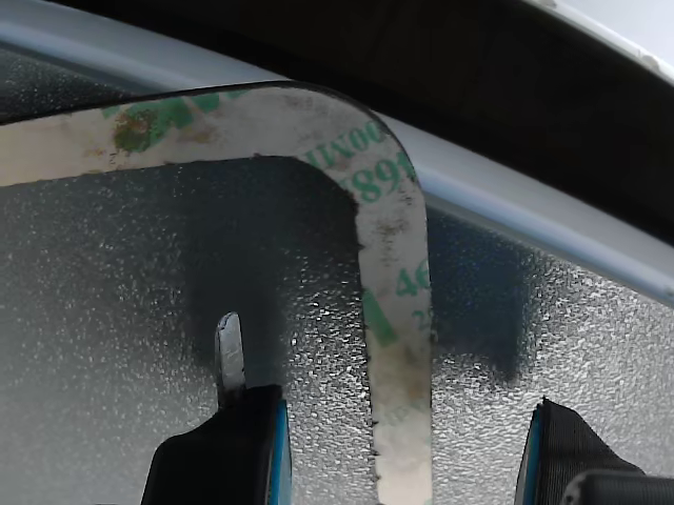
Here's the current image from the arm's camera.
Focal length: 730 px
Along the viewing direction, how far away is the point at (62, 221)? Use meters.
0.119 m.
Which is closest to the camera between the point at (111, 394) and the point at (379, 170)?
The point at (379, 170).
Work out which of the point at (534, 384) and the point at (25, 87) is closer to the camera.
The point at (25, 87).
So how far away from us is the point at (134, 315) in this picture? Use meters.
0.128 m.
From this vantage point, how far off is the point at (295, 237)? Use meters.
0.120 m.
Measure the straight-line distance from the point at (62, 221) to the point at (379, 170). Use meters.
0.056 m.
